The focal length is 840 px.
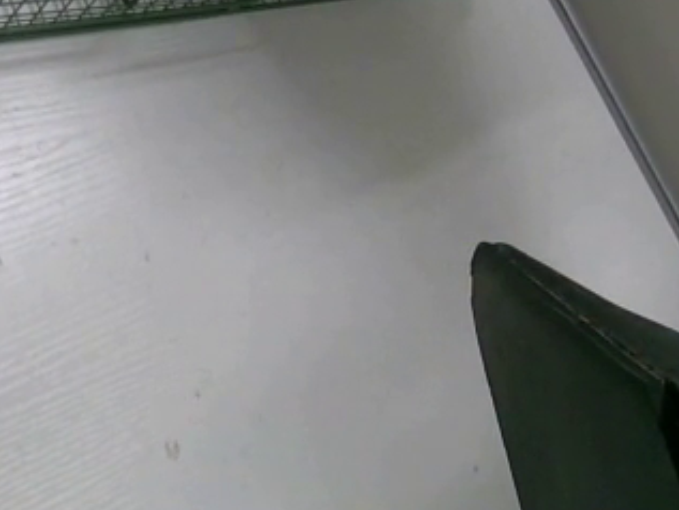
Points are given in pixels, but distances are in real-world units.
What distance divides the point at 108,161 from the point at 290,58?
0.141m

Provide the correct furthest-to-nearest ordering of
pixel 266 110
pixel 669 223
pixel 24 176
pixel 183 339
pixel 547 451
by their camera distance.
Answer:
pixel 669 223
pixel 266 110
pixel 183 339
pixel 24 176
pixel 547 451

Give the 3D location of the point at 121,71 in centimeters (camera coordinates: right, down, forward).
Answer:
(-10.6, -8.9, 39.3)

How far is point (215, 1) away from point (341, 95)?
0.094m

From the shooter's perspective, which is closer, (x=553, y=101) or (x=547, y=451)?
(x=547, y=451)

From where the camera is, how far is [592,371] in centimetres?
10.3

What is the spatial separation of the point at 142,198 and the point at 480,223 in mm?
234

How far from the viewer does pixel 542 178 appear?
1.939 feet

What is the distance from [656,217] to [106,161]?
460 mm

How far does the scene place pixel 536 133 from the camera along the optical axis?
0.603 meters

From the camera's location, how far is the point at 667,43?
704mm

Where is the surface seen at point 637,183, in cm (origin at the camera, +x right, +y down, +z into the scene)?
(22.9, -5.7, 66.9)

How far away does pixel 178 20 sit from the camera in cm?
42.6

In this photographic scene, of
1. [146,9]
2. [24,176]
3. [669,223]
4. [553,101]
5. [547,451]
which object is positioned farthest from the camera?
[669,223]

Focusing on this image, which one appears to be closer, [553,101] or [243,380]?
[243,380]

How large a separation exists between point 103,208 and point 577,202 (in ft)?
1.196

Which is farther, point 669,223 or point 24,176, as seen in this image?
point 669,223

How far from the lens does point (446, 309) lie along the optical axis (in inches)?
19.23

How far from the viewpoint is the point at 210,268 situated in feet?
1.294

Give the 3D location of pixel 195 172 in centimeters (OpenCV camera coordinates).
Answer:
(-7.1, -4.1, 40.5)

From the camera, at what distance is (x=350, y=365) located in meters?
0.431

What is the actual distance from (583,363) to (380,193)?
1.248 ft

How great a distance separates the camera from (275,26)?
1.542ft
